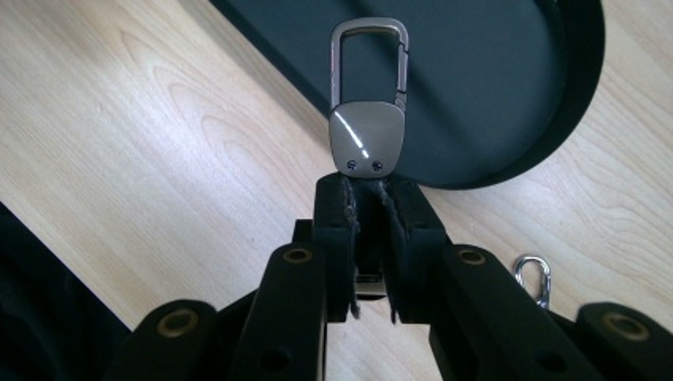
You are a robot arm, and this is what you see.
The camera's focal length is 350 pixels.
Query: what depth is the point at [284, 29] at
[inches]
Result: Close to 8.5 inches.
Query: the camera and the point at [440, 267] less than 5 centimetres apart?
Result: No.
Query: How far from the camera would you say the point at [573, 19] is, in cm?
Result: Somewhere near 19.9 centimetres.
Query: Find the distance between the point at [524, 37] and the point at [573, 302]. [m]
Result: Roughly 0.173 metres.
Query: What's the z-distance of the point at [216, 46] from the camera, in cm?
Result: 22.0 centimetres.
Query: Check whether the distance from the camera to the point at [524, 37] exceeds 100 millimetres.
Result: Yes.
